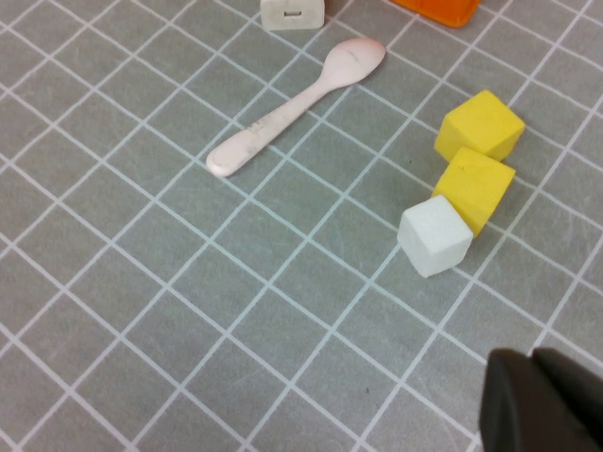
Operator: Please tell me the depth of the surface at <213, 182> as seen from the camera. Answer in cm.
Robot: That's 38.4 cm.
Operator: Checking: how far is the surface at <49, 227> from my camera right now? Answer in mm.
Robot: Roughly 373 mm.
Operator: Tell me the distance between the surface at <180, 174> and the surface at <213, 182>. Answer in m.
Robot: Roughly 0.023 m.
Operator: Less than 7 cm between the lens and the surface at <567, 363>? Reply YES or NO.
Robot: NO.
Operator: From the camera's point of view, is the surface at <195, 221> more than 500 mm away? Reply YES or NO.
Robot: NO.
